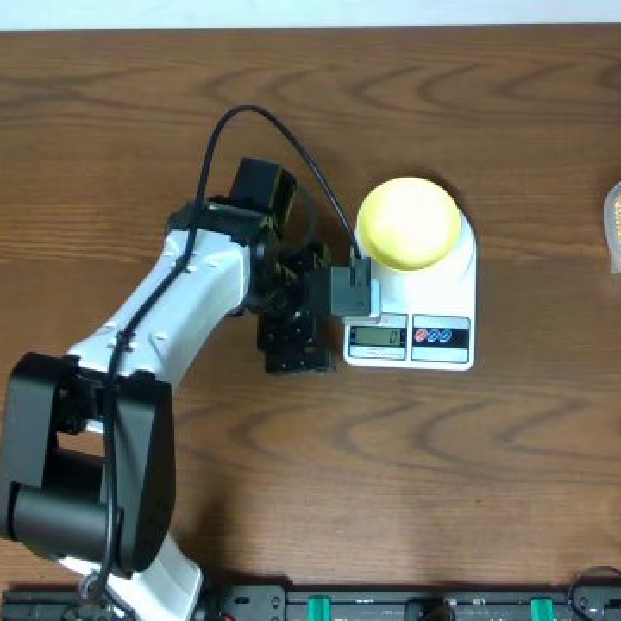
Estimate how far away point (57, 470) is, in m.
0.48
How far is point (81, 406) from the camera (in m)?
0.49
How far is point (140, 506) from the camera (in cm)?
46.0
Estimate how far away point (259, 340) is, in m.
0.80
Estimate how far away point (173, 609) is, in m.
0.65
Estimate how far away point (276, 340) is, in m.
0.79
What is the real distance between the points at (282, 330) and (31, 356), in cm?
34.0
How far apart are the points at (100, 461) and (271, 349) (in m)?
0.31
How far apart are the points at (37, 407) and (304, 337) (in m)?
0.34
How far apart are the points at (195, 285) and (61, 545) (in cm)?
19.3
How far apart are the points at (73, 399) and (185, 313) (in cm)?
9.2
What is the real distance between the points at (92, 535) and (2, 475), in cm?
6.5
